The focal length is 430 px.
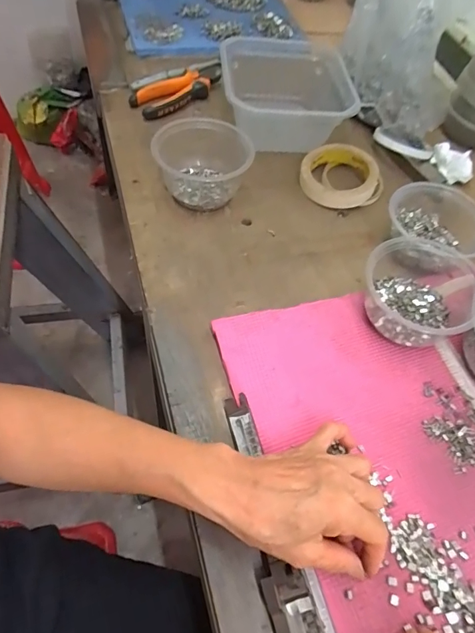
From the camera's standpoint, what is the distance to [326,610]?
31.3 cm

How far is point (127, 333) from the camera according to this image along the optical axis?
1182 mm

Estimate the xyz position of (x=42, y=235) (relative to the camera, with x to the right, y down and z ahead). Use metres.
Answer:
(-0.321, -0.134, 0.705)

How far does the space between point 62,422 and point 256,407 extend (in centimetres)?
16.5

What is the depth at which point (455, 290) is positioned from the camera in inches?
19.27

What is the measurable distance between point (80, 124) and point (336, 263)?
51.20 inches

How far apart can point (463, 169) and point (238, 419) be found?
0.477 m

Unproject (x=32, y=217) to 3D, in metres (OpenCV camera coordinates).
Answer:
(-0.321, -0.154, 0.667)

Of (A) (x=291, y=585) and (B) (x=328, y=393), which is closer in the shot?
(A) (x=291, y=585)

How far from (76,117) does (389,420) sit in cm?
146.3

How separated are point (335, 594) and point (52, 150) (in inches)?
62.49

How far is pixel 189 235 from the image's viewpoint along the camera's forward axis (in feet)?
1.637

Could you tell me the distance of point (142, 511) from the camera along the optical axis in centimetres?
97.1

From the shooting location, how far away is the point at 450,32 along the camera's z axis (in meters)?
0.707

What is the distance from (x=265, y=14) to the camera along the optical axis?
2.492 feet

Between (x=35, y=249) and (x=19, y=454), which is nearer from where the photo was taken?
(x=19, y=454)

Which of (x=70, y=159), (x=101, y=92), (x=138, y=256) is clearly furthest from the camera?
(x=70, y=159)

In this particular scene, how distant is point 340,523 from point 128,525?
2.616 ft

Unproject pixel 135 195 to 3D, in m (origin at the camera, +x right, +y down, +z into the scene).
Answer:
(-0.126, -0.149, 0.526)

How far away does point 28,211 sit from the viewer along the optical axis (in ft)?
2.167

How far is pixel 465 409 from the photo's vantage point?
40.9cm

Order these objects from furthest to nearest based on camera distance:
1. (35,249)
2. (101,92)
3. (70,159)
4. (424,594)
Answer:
(70,159) > (35,249) > (101,92) > (424,594)

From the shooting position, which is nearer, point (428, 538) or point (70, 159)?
point (428, 538)
